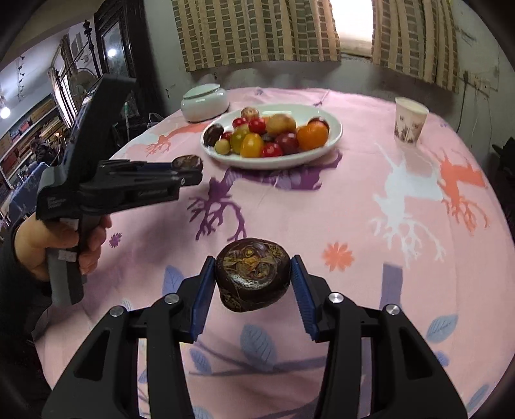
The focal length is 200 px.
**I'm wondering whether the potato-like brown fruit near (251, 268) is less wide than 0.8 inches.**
No

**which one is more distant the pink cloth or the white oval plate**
The white oval plate

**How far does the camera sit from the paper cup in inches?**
Approximately 9.2 inches

